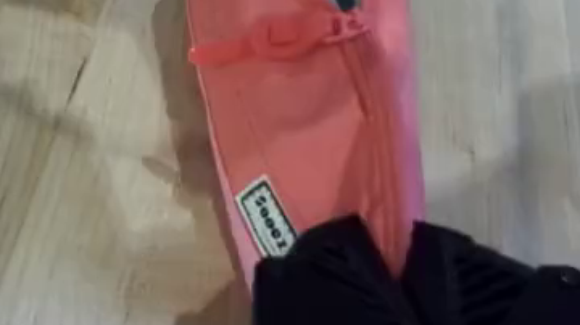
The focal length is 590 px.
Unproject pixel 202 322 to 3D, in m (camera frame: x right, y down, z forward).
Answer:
(-0.037, 0.068, 0.243)

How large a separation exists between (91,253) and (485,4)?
29.4cm

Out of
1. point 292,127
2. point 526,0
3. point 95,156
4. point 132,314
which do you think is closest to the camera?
point 292,127

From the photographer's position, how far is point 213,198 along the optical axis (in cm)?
27.0

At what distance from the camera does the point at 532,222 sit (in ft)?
1.062

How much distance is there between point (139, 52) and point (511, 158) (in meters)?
0.211

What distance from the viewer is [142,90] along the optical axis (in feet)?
0.933

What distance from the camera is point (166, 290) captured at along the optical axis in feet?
0.800

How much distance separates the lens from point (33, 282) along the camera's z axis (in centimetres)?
22.8

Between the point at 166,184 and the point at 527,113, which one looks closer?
the point at 166,184

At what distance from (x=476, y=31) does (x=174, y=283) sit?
25.0 centimetres

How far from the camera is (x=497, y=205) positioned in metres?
0.322

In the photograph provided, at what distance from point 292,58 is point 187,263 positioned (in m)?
0.100

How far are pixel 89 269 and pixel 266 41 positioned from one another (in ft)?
0.387

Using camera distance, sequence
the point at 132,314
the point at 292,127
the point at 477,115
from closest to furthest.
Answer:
the point at 292,127
the point at 132,314
the point at 477,115

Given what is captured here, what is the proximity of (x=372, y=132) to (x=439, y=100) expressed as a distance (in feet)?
0.500

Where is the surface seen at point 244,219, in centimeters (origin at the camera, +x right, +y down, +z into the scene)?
(-1.8, 2.2, 22.1)

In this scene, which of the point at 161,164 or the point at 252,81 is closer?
the point at 252,81

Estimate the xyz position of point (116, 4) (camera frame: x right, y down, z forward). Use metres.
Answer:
(-0.090, -0.082, 0.302)

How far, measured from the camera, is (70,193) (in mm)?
249

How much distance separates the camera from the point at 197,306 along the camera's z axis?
245mm

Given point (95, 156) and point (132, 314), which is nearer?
point (132, 314)

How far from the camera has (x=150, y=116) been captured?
0.279m
